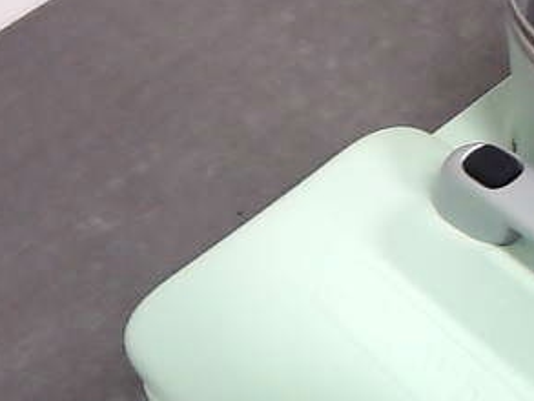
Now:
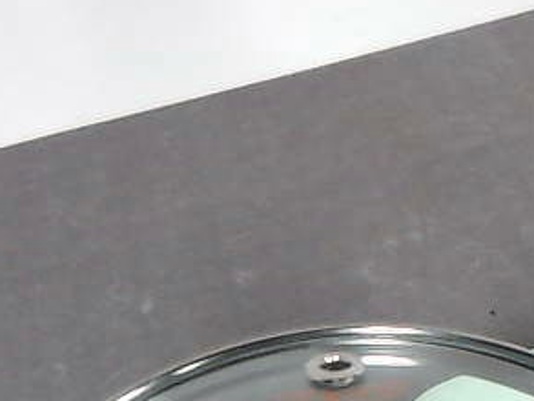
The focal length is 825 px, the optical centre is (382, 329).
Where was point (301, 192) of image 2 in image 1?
[7, 166]
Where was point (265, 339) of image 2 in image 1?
moved
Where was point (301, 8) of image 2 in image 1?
out of view
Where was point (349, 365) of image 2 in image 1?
moved
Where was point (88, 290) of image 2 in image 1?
out of view
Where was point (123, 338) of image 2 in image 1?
out of view
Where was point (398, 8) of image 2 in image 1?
out of view
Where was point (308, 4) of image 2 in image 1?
out of view
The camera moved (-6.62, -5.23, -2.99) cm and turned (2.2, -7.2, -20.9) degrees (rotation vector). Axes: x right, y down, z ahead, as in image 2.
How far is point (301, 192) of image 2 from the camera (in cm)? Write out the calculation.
In image 1: (7, 166)
Lens distortion: small
Without the rotation = (7, 166) rotated by (-2.2, 7.2, 20.9) degrees = (198, 106)
Disparity in x = 198 - 301 = -103 px
Pixels from centre = 198 - 382 = -184 px
Depth = (focal length * move right - pixels from centre * move ahead) / disparity = (825 * (-6.62) - (-184) * (-2.99)) / (-103) = (-5461.5 - 550.16) / (-103) = -6011.66 / (-103) = 58.4 cm
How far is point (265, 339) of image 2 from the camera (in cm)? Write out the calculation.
In image 1: it moved, so can't triangulate
Depth ≈ 18.3 cm
